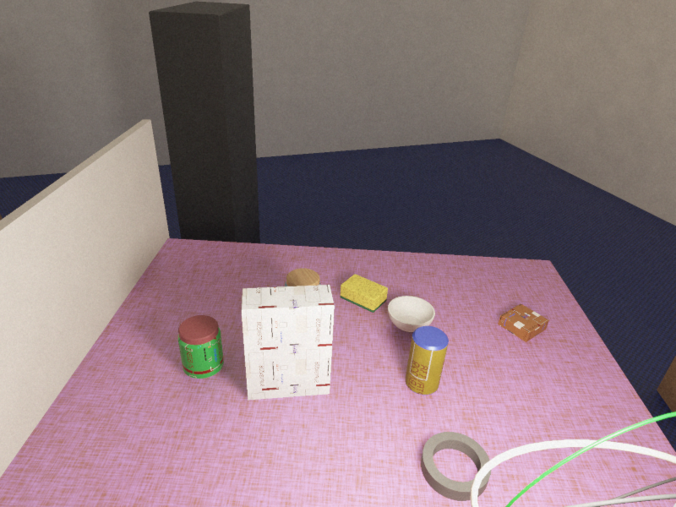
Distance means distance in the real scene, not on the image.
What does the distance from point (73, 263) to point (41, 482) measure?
1.227 feet

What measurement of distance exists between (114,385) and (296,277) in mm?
398

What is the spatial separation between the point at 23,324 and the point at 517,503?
2.709 feet

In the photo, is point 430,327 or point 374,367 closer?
point 430,327

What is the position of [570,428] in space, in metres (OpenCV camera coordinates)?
(0.420, 0.316, 0.854)

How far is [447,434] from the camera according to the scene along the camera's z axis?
80.2cm

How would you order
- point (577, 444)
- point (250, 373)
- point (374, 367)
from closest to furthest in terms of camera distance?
point (577, 444)
point (250, 373)
point (374, 367)

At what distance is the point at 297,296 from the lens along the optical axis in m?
0.806

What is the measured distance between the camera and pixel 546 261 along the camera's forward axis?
1.353 meters

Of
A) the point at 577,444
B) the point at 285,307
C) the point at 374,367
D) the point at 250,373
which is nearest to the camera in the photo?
the point at 577,444

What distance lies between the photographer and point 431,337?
2.836ft

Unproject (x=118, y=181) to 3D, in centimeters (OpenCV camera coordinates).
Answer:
(-48.6, -16.0, 104.9)

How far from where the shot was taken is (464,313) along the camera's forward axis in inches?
44.51

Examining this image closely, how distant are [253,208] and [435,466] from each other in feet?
6.146

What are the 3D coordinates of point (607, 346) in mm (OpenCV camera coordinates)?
(1192, 409, 2093)

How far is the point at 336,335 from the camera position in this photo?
1.042 metres

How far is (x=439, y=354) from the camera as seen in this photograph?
0.851m

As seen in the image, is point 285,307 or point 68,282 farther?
point 68,282

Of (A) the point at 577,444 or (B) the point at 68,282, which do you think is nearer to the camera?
(A) the point at 577,444

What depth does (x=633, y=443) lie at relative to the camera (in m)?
0.834

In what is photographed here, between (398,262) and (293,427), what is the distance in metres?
0.609

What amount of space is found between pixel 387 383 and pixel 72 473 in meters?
0.552

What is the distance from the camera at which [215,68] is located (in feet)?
5.597
